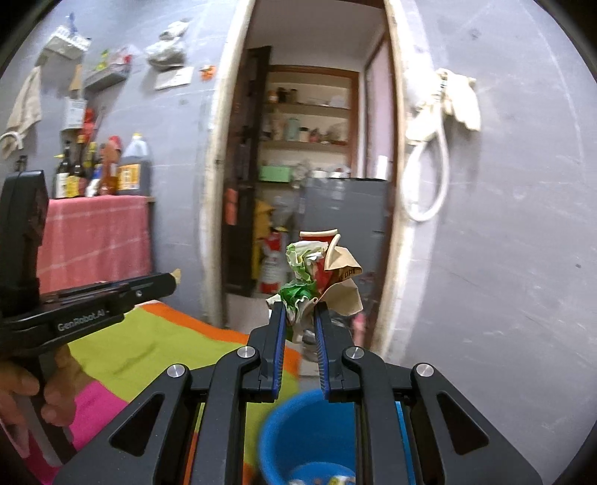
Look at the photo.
closest between the blue bucket at [299, 440] and the doorway at [310, 149]: The blue bucket
pixel [268, 382] depth value: 3 inches
range the blue bucket at [299, 440] to the doorway at [310, 149]: 82 inches
pixel [252, 238] minus pixel [156, 172] depth: 35 inches
pixel [171, 233]/pixel [129, 290] closer to camera: Pixel [129, 290]
